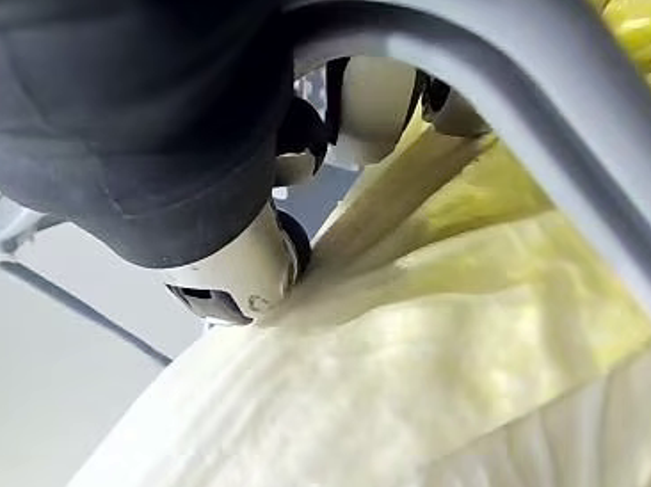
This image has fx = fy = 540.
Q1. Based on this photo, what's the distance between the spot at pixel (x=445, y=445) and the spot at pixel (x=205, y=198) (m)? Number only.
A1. 0.064

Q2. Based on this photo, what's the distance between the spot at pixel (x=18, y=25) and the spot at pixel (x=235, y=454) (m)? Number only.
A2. 0.085

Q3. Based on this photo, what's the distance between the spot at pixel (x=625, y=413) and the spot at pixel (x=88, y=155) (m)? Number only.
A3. 0.103

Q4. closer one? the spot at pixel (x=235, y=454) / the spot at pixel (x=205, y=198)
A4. spot at pixel (x=205, y=198)

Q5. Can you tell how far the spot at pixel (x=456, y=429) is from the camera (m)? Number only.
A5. 0.103

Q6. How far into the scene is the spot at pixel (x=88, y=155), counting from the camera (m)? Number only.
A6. 0.064

